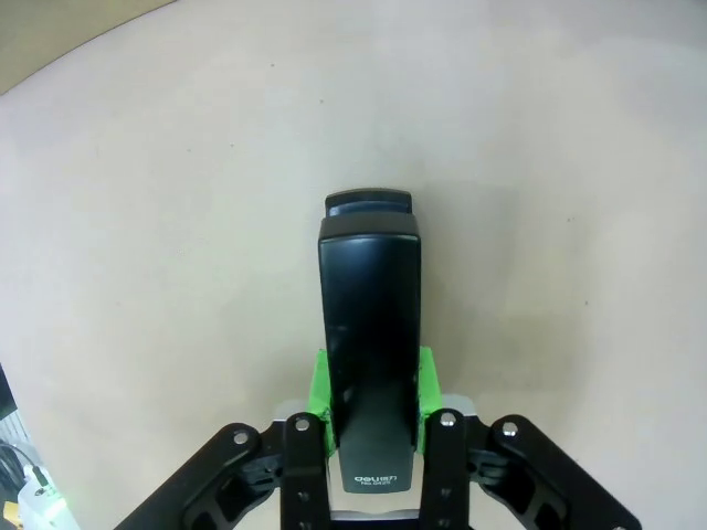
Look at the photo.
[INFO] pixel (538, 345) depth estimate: 15.6 centimetres
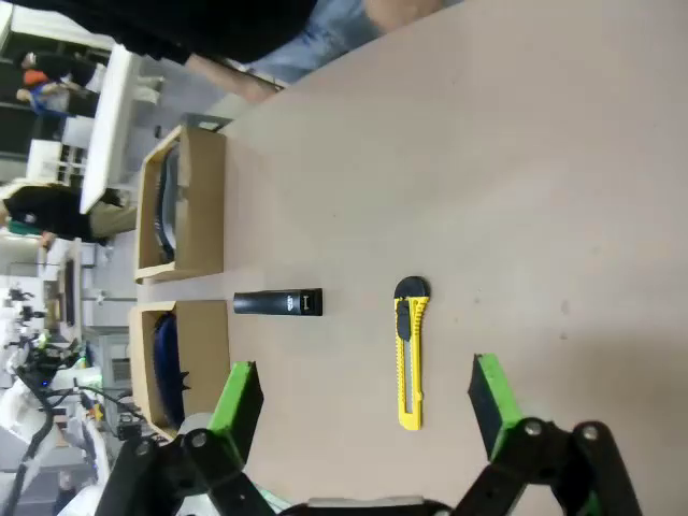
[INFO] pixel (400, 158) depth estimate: 37.8 centimetres
